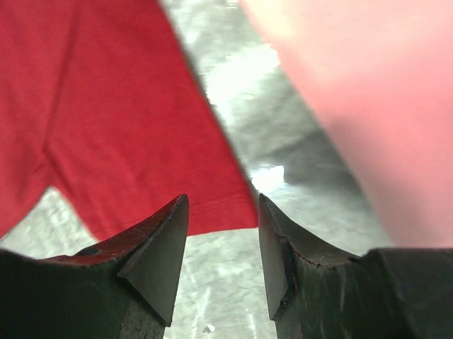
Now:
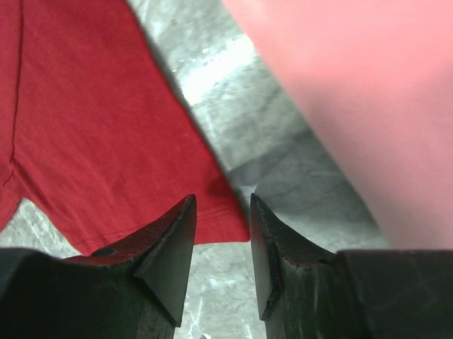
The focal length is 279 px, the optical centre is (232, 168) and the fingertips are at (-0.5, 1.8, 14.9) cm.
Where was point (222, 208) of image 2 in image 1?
[235, 196]
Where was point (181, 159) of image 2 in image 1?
[201, 151]
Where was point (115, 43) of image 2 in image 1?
[154, 48]
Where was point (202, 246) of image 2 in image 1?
[214, 234]
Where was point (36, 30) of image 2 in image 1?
[85, 35]
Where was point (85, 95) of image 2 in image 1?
[121, 93]
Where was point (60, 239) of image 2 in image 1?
[78, 228]
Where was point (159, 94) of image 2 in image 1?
[187, 93]
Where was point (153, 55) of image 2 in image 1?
[185, 60]
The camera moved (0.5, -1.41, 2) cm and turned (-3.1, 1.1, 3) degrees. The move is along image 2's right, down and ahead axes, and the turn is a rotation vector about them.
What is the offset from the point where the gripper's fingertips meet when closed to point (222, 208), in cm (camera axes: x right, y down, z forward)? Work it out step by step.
Same point in image 1: (235, 196)
Lens distortion: small
Corrected for the turn = (235, 196) rotated by (3.1, -1.1, -3) degrees = (231, 181)
Parallax in y = 181 − 208 = -27 px
Pixels from centre = 181 − 168 = 13 px
Depth = (focal length × move down − pixels from centre × move ahead) / parallax = (279 × (-1.41) − 13 × 2) / (-27) = (-393.39 − 26) / (-27) = -419.39 / (-27) = 15.5 cm
Right of the camera = (x − centre x) × depth / focal length = (222 − 232) × 15.5 / 279 = -0.6 cm
Down from the camera = (y − centre y) × depth / focal length = (208 − 168) × 15.5 / 279 = 2.2 cm
Offset = (right, down, depth) − fingertips = (-0.6, 2.2, 15.5) − (-0.5, 1.8, 14.9) = (-0.1, 0.4, 0.6) cm
If I closed now, would that point be between the fingertips? yes
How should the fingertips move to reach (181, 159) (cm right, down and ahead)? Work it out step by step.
Same point in image 1: (201, 151)
Lens distortion: small
Corrected for the turn = (201, 151) rotated by (3.1, -1.1, -3) degrees = (194, 138)
Parallax in y = 138 − 159 = -21 px
Pixels from centre = 138 − 168 = -30 px
Depth = (focal length × move down − pixels from centre × move ahead) / parallax = (279 × (-1.41) − (-30) × 2) / (-21) = (-393.39 − (-60)) / (-21) = -333.39 / (-21) = 15.9 cm
Right of the camera = (x − centre x) × depth / focal length = (181 − 232) × 15.9 / 279 = -2.9 cm
Down from the camera = (y − centre y) × depth / focal length = (159 − 168) × 15.9 / 279 = -0.5 cm
Offset = (right, down, depth) − fingertips = (-2.9, -0.5, 15.9) − (-0.5, 1.8, 14.9) = (-2.4, -2.3, 1.0) cm
If I closed now, would that point be between the fingertips? no
